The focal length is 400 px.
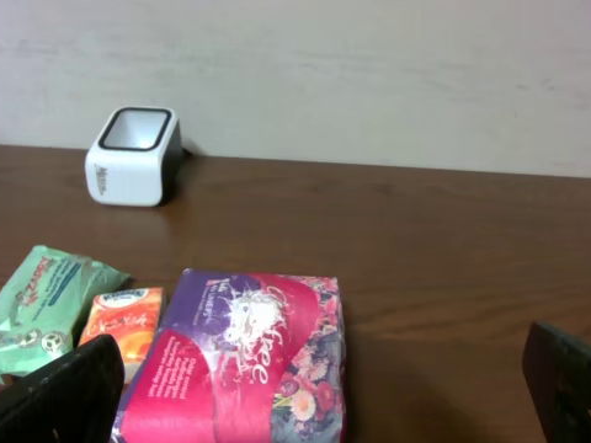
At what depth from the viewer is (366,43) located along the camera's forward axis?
504mm

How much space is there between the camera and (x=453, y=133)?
56.0 cm

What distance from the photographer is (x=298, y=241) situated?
0.427 metres

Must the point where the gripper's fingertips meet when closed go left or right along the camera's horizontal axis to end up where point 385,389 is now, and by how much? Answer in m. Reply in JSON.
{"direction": "right", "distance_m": 0.059}

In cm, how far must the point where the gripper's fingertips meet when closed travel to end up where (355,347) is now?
22.7

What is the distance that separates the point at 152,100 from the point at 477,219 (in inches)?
18.11

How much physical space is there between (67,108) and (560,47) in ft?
2.199

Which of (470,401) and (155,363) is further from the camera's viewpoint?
(470,401)

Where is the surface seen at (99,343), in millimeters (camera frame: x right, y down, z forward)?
(-43, 27, 90)

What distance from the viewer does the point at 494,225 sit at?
1.522 ft

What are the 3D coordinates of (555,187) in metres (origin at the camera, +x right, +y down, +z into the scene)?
(0.377, -0.049, 0.556)

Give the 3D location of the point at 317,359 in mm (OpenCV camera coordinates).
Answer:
(13, 79, 228)

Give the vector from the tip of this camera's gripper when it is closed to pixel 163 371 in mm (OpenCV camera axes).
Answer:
(-76, 47, 126)

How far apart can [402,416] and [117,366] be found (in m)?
0.221

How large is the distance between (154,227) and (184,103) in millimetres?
208

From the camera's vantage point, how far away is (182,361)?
0.740 ft

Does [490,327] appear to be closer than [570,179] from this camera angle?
Yes

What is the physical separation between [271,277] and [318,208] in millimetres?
207

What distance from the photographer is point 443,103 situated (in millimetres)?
538

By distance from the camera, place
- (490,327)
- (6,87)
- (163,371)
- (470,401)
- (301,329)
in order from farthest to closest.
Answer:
(6,87) > (490,327) > (470,401) > (301,329) > (163,371)

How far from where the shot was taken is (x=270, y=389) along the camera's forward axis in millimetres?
211

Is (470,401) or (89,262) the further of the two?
(89,262)

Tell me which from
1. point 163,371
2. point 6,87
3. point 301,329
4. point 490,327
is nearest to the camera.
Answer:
point 163,371

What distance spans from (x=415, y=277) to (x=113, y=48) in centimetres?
47.4

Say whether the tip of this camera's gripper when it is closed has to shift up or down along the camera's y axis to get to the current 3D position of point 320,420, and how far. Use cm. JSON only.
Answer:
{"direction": "down", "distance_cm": 6.6}

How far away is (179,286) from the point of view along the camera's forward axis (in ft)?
0.942

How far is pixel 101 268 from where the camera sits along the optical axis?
33.7 cm
